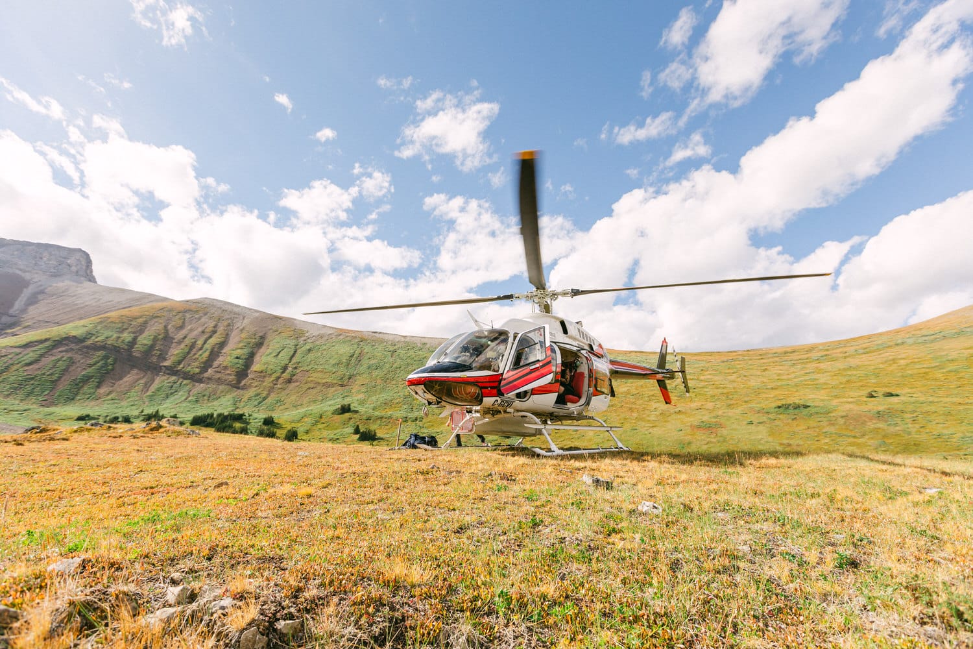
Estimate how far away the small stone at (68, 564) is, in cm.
313.3
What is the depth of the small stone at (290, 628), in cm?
282.0
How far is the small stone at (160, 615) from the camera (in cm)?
266.2
